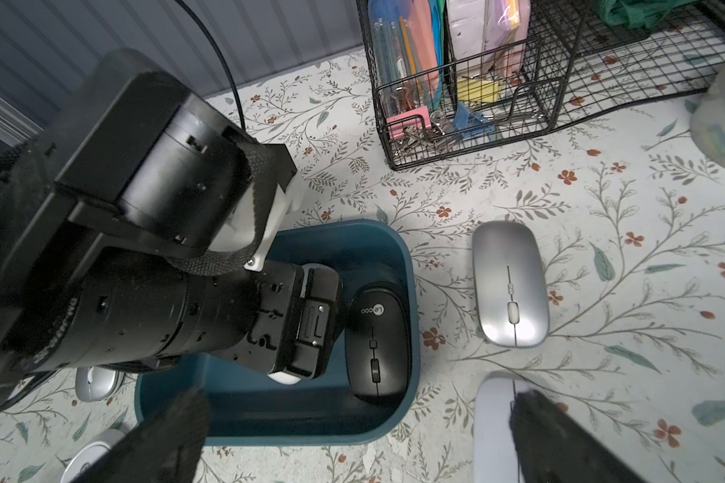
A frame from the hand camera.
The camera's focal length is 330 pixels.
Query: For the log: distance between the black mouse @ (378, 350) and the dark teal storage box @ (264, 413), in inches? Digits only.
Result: 4.9
